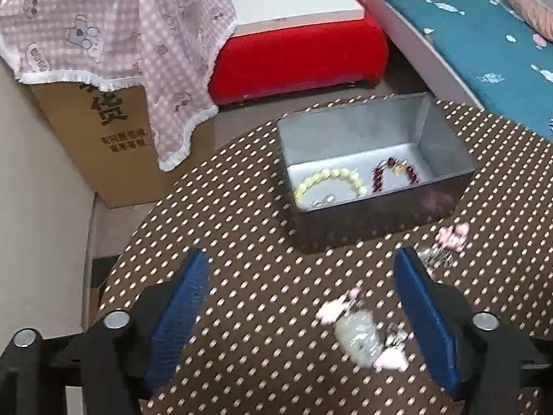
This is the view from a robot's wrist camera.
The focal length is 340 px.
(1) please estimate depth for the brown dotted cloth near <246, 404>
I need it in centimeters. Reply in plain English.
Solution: The distance between the lens and the brown dotted cloth near <246, 404> is 20.0 cm.
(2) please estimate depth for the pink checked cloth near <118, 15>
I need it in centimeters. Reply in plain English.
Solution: The distance between the lens and the pink checked cloth near <118, 15> is 62.7 cm.
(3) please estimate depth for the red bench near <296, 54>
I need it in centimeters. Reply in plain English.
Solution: The distance between the lens and the red bench near <296, 54> is 130.6 cm.
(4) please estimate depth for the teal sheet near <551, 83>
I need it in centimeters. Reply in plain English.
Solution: The distance between the lens and the teal sheet near <551, 83> is 90.6 cm.
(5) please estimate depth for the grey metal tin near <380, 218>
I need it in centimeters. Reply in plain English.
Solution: The distance between the lens and the grey metal tin near <380, 218> is 25.9 cm.
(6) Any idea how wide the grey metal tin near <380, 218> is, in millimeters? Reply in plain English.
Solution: Width-wise, the grey metal tin near <380, 218> comes in at 117 mm.
